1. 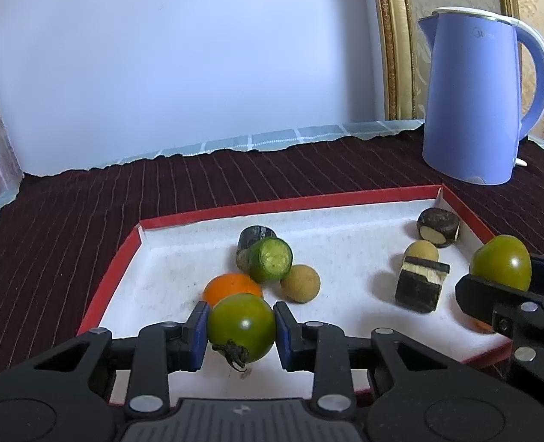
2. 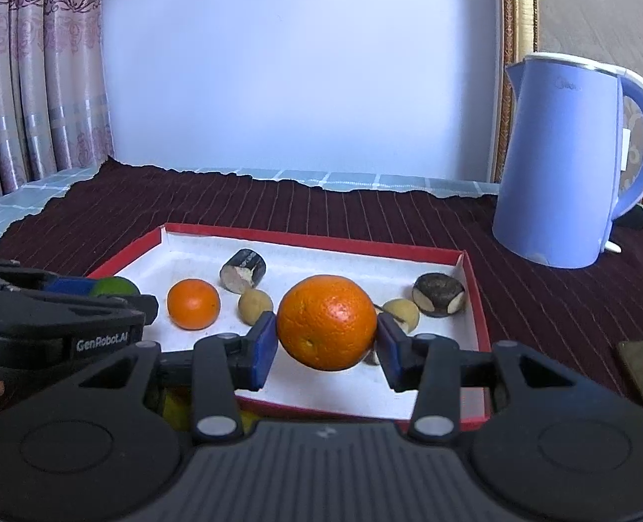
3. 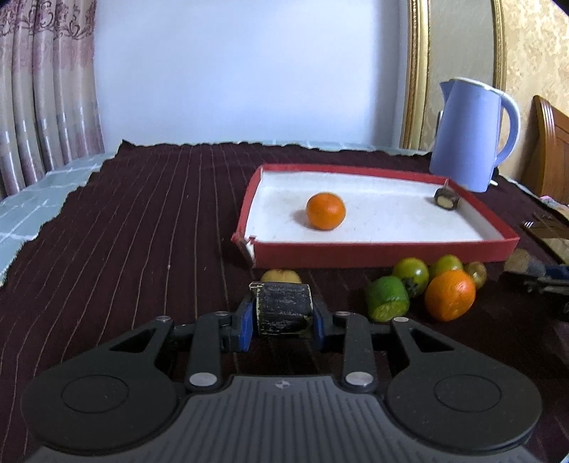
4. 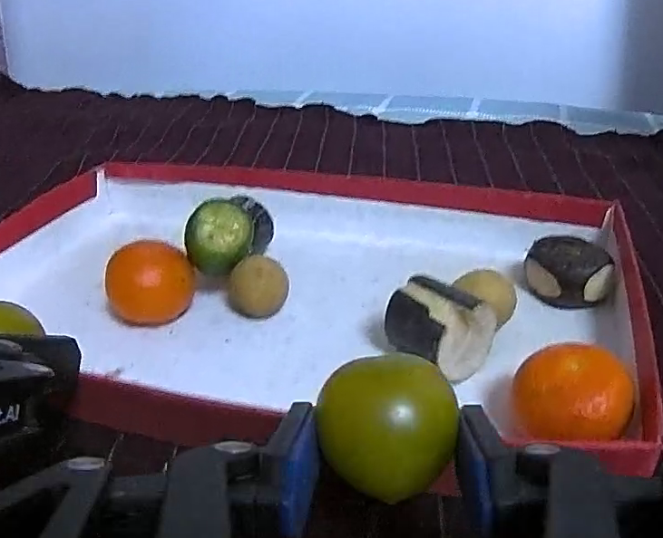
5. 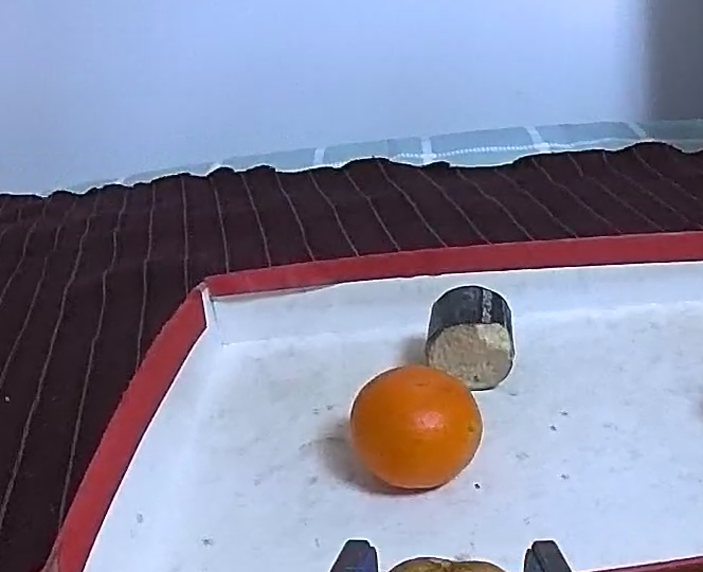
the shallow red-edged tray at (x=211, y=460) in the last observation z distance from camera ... 29.0cm
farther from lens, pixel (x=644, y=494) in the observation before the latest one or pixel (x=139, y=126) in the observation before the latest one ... Pixel (x=139, y=126) in the observation before the latest one
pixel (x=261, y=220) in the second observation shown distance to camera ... 47.8cm
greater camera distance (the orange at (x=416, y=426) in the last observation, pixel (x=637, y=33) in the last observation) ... Pixel (x=637, y=33) in the last observation
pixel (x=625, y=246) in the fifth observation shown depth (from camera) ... 34.3cm
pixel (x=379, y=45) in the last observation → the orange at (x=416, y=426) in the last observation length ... 72.0cm
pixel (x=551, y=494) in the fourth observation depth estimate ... 8.2cm
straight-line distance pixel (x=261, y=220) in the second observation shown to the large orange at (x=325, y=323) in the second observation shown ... 36.6cm
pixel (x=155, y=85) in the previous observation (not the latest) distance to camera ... 110.6cm
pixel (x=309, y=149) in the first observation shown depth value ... 49.9cm
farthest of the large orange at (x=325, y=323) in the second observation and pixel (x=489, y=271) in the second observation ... Pixel (x=489, y=271) in the second observation
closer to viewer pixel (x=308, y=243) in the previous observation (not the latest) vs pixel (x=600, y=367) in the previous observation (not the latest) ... Pixel (x=600, y=367) in the previous observation (not the latest)
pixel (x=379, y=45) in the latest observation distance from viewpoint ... 89.1cm
